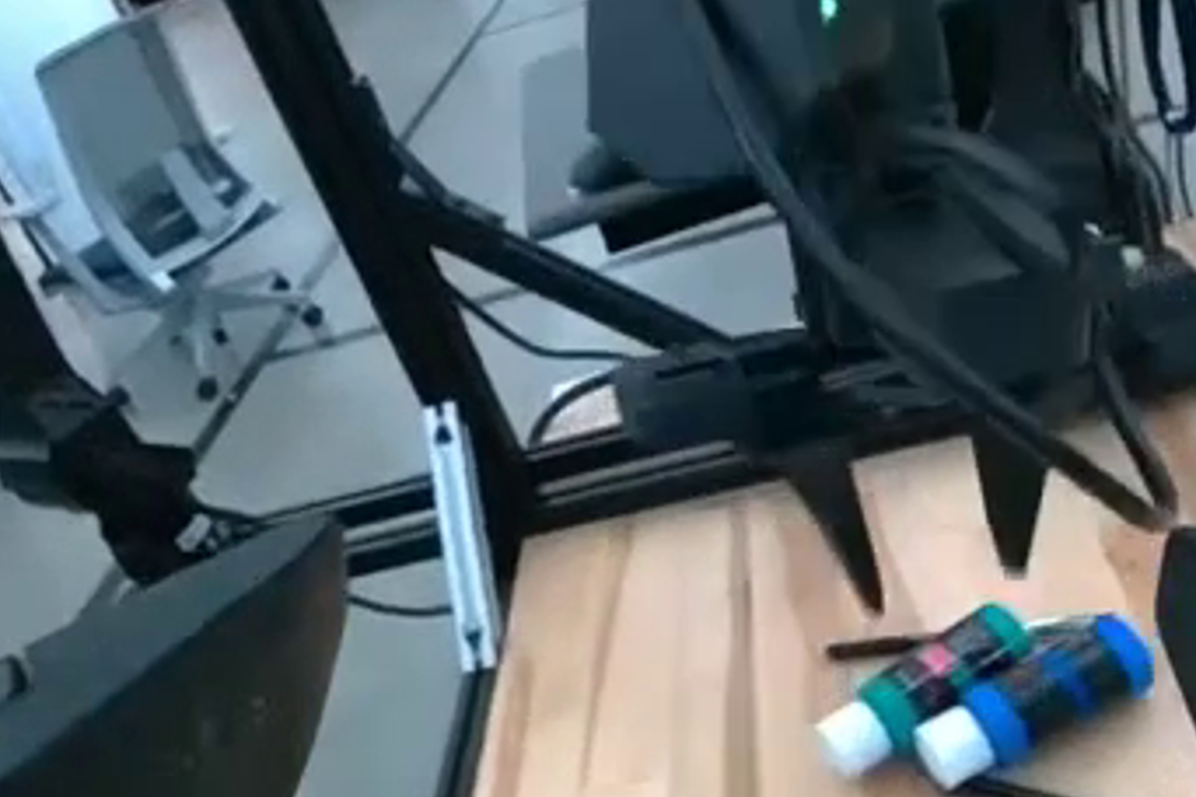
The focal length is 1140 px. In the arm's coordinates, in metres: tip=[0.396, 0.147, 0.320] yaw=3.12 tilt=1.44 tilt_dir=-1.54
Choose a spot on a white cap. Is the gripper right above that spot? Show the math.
White cap: pixel (855, 742)
Where the gripper would land: below the image
Offset right in the image ≈ -0.026 m
Offset up in the image ≈ 0.258 m
Image right, in the arm's axes = (cos(yaw), sin(yaw)) = (cos(3.12), sin(3.12)) = (-1.000, 0.022)
Image up, in the arm's axes = (-sin(yaw), cos(yaw)) = (-0.022, -1.000)
Move = offset right * image right + offset up * image up = -0.026 * (-1.000, 0.022) + 0.258 * (-0.022, -1.000) = (0.020, -0.259) m
Goal = tip + move = (0.396, 0.147) + (0.020, -0.259) = (0.416, -0.112) m
Length of the move = sqrt(0.020^2 + (-0.259)^2) = 0.260 m
Lined up (within 0.02 m)? 0.260 >= 0.02, so no
